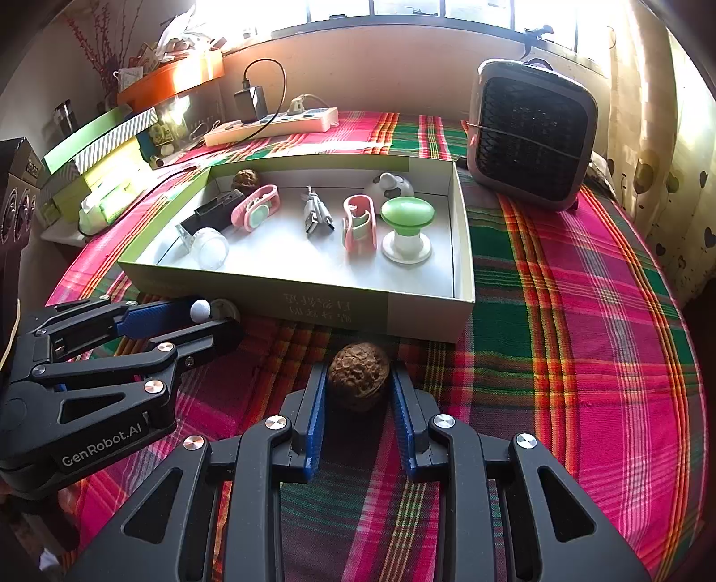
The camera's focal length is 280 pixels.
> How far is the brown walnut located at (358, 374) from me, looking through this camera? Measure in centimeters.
It's about 10.3 cm away.
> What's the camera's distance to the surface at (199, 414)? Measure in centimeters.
12.0 cm from the camera.
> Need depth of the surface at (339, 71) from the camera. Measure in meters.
Its depth is about 0.428 m.
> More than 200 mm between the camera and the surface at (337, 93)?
yes
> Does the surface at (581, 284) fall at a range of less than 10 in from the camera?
yes
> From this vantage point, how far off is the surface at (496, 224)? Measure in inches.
About 7.8 in from the camera.
